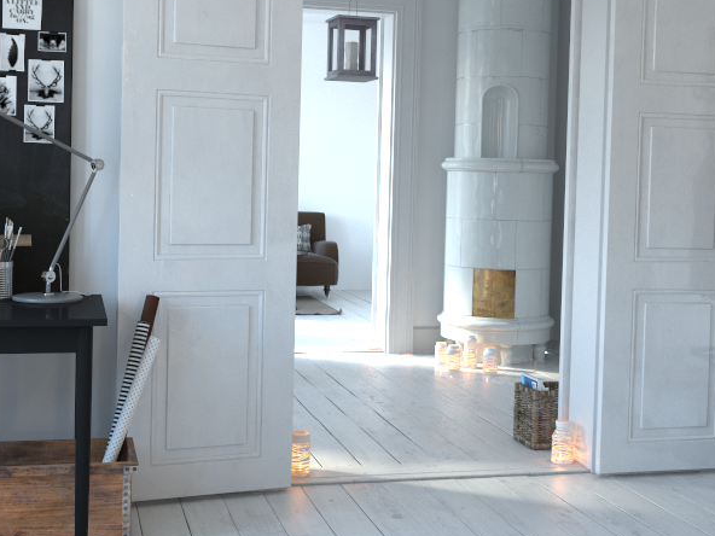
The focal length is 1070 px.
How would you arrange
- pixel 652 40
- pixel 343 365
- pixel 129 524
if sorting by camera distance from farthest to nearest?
pixel 343 365
pixel 652 40
pixel 129 524

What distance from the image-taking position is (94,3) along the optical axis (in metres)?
3.81

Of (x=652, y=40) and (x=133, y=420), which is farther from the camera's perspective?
(x=652, y=40)

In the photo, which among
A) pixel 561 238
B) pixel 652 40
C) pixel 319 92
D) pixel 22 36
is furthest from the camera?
pixel 319 92

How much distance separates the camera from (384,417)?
540 centimetres

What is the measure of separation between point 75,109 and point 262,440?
1.40 meters

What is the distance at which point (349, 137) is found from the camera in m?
11.3

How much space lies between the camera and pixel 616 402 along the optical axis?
4.40 meters

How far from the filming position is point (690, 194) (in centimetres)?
441

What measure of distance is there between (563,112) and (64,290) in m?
4.57

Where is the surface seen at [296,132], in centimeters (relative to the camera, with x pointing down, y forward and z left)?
(-51, 397, 23)

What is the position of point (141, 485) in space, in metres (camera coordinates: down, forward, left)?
(0.78, 3.85, 0.77)

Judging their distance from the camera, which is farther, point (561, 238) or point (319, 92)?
point (319, 92)

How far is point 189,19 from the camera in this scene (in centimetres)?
376

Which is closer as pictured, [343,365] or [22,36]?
[22,36]

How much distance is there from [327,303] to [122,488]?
678 cm

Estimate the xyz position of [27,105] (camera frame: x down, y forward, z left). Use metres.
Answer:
(-0.57, 3.73, 1.16)

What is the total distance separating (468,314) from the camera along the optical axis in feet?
23.0

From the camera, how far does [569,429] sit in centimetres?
457

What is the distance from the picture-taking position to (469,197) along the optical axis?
6955 millimetres

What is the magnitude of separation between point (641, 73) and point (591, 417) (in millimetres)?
1426

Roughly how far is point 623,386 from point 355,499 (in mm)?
1209

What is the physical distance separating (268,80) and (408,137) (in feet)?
11.3
